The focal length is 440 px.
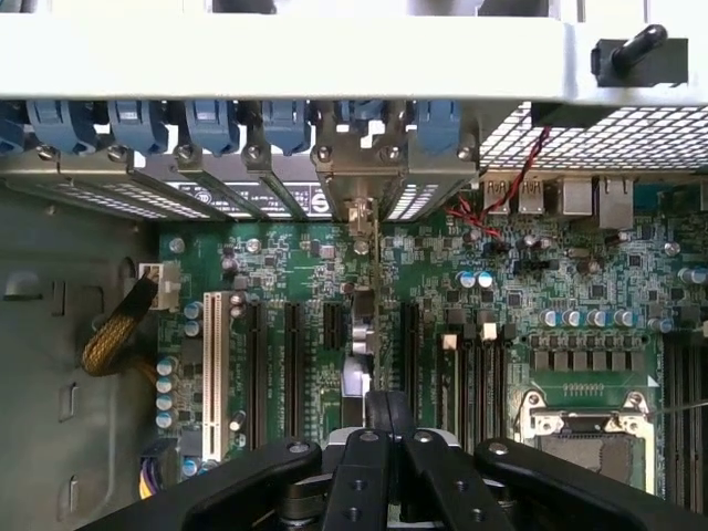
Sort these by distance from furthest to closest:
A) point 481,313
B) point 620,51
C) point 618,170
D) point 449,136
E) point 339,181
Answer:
1. point 481,313
2. point 618,170
3. point 339,181
4. point 449,136
5. point 620,51

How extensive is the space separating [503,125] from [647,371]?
0.578 feet

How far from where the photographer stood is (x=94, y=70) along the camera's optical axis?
0.086 meters

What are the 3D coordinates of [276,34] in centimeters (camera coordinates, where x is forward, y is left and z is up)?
(8.6, 1.5, 4.7)

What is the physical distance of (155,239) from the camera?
23.9 centimetres

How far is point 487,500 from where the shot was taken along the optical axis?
0.078 meters

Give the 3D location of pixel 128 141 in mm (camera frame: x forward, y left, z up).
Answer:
(118, 61, 35)

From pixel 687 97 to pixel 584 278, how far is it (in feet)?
0.536

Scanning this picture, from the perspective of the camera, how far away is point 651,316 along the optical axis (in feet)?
0.769

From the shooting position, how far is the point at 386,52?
0.282 ft

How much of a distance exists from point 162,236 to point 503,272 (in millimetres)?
187

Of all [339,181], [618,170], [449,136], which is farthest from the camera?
[618,170]

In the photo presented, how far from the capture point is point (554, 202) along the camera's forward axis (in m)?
0.218

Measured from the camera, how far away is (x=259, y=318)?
9.00 inches

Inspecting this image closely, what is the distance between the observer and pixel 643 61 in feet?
0.288

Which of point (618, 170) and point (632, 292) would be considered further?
point (632, 292)

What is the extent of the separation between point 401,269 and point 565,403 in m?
0.115

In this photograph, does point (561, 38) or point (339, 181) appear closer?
point (561, 38)

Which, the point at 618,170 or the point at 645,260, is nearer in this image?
the point at 618,170

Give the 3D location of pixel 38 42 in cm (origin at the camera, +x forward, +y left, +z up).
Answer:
(8.6, 6.3, 4.5)

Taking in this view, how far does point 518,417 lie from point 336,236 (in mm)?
138

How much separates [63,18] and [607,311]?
25.7cm

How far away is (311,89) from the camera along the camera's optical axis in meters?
0.086
